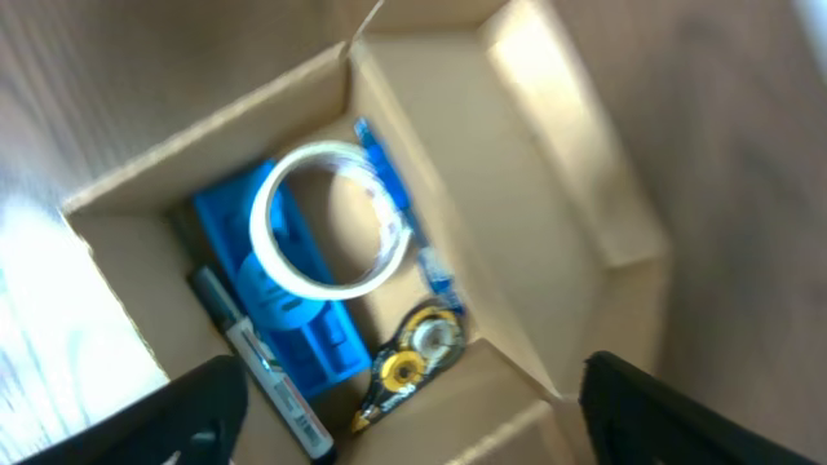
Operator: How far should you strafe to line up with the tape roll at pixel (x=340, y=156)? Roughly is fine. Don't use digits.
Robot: left: four centimetres
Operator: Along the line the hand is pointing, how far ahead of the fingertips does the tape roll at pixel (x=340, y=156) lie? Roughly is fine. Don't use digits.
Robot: seventeen centimetres
